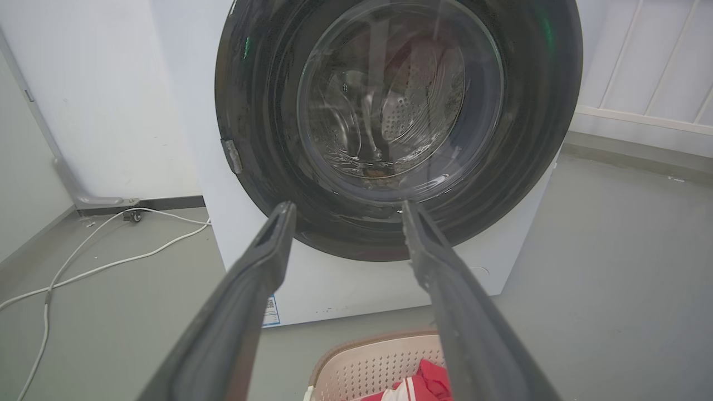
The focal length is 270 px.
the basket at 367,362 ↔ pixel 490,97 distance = 48.3 cm
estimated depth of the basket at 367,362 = 46.9 cm
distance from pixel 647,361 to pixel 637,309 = 16.0 cm
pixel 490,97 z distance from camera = 41.7 cm
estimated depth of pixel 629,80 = 124.1 cm
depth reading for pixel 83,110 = 85.6 cm
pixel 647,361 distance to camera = 54.7 cm
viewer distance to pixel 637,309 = 66.1 cm
